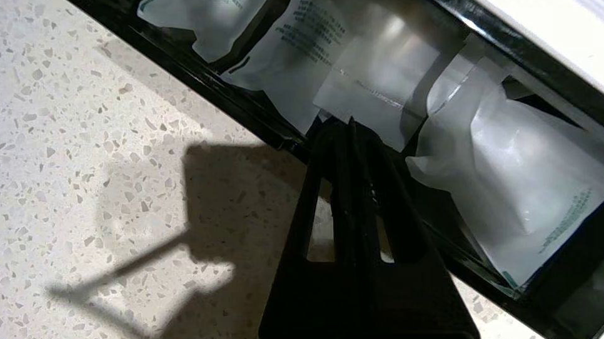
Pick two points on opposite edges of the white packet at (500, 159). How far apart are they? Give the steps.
Real size ~ 7.5 cm
Edge pixels: (429, 95), (576, 229)
Size in pixels = sqrt((576 - 429)**2 + (229 - 95)**2) = 199 px
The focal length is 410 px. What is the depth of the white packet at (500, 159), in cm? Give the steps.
Distance from the camera = focal length * real size / size in pixels = 410 * 7.5 / 199 = 15.5 cm
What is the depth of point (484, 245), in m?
0.156
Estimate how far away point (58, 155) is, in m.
0.186
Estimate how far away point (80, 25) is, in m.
0.181
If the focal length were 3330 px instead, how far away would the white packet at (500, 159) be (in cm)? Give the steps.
Distance from the camera = focal length * real size / size in pixels = 3330 * 7.5 / 199 = 125.5 cm
